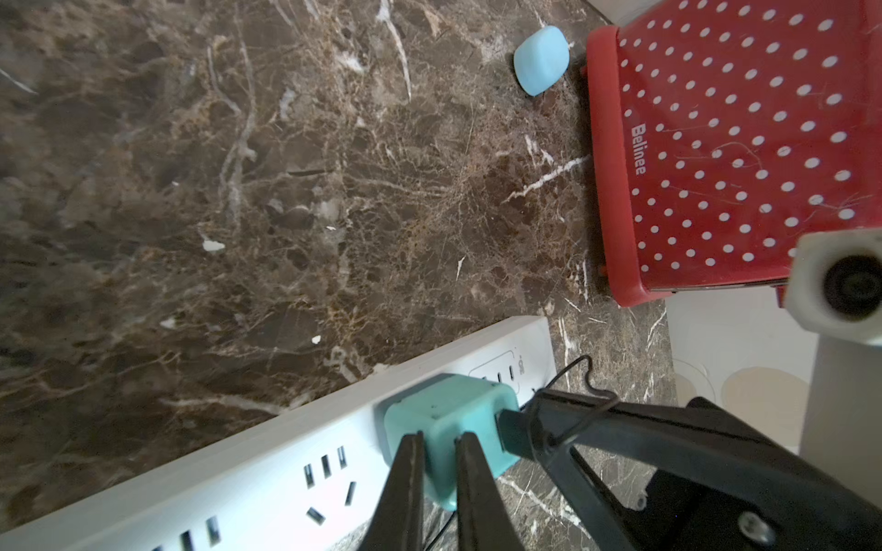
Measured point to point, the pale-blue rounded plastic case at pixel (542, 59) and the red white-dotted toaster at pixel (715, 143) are 15.5 cm apart.
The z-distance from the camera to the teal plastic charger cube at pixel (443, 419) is 10.3 cm.
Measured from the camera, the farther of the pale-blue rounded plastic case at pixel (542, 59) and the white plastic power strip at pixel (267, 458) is the pale-blue rounded plastic case.
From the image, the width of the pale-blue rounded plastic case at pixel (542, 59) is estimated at 5.4 cm.
